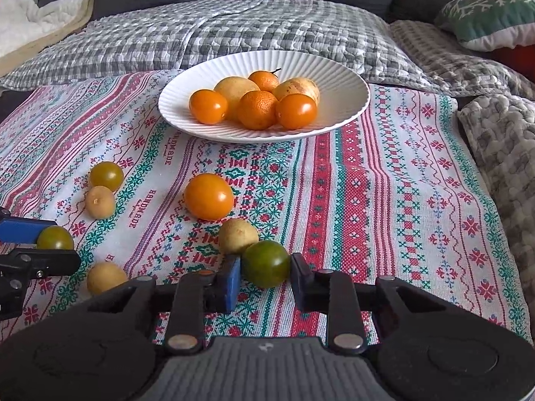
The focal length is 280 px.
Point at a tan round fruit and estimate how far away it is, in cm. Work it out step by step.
Location: (238, 235)
Edge pixels: (218, 237), (258, 235)
Span in the image = √((258 − 218)² + (237 − 235)²) = 40 px
Real span ≈ 2.5 cm
Depth = focal length × real span / span in the image = 280 × 2.5 / 40 = 17.5 cm
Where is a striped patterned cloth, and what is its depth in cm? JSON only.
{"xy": [399, 202], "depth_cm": 19.5}
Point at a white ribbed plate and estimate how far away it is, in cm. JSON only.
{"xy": [335, 78], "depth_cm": 29.6}
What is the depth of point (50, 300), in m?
0.15
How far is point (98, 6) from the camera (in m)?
0.81
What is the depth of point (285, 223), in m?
0.20
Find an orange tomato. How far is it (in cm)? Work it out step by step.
Location: (209, 197)
Edge pixels: (183, 197), (234, 197)
Span in the image = 234 − 183 = 51 px
Real span ≈ 3.6 cm
Depth = focal length × real span / span in the image = 280 × 3.6 / 51 = 19.8 cm
